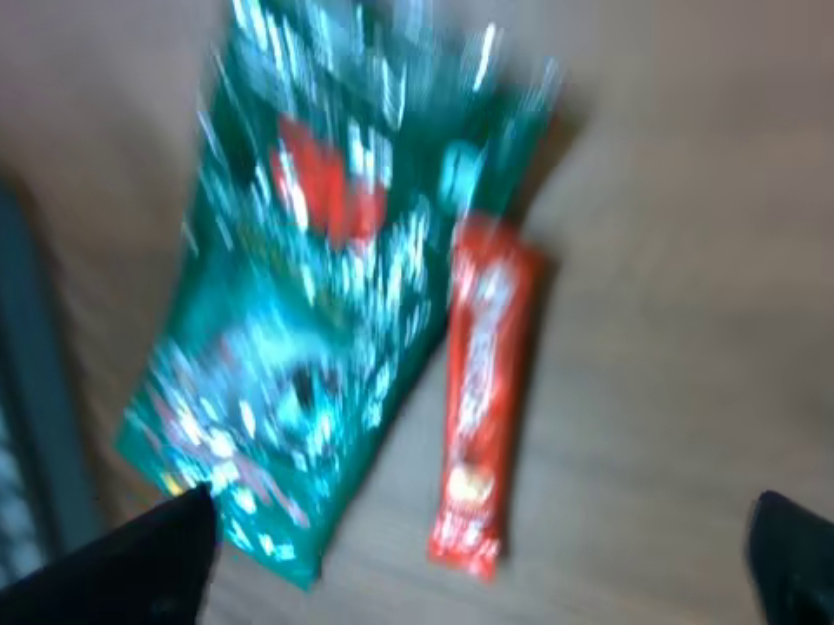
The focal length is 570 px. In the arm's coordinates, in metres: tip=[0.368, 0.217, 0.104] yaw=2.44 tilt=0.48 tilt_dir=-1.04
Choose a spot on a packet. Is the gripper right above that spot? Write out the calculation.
Packet: pixel (296, 297)
Going straight down, the gripper lands at: (631, 332)
Gap right in the image: about -0.143 m
Gap up in the image: about -0.001 m
Image right, in the arm's axes = (cos(yaw), sin(yaw)) = (cos(2.44), sin(2.44)) = (-0.764, 0.645)
Image up, in the arm's axes = (-sin(yaw), cos(yaw)) = (-0.645, -0.764)
Move = gap right * image right + gap up * image up = -0.143 * (-0.764, 0.645) + (-0.001) * (-0.645, -0.764) = (0.110, -0.091) m
New position = tip + move = (0.368, 0.217) + (0.110, -0.091) = (0.478, 0.126) m
Distance to move = sqrt(0.110^2 + (-0.091)^2) = 0.143 m
Lined up (within 0.02 m)? 0.143 >= 0.02, so no
